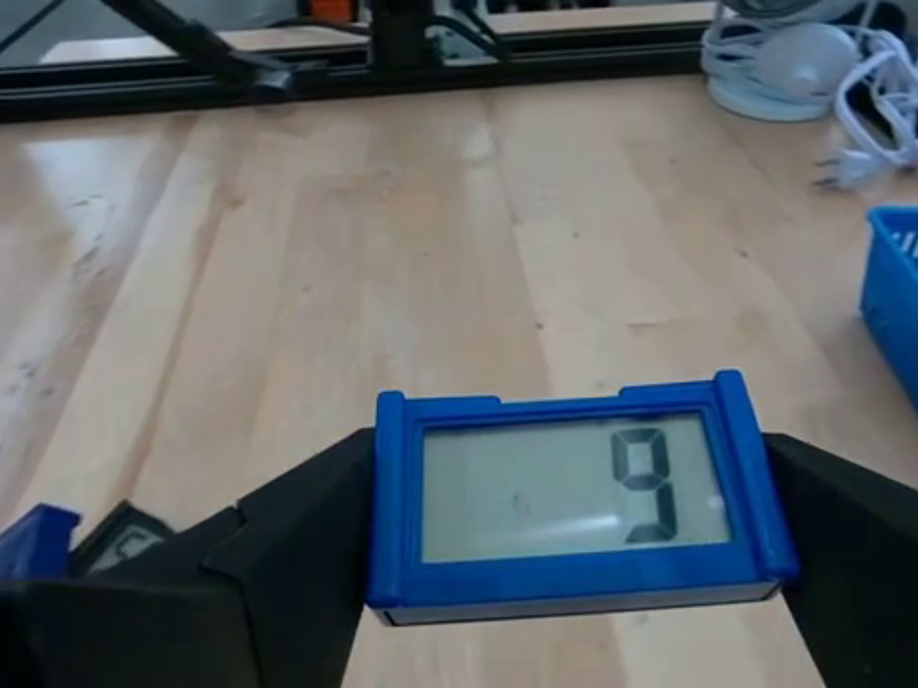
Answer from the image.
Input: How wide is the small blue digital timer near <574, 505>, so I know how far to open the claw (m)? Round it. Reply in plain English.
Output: The small blue digital timer near <574, 505> is roughly 0.03 m across.
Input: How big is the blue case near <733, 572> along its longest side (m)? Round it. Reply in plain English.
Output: The object referred to as the blue case near <733, 572> is roughly 0.06 m long.
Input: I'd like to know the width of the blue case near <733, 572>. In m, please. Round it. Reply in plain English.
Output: From the image, the width of the blue case near <733, 572> is estimated at 0.03 m.
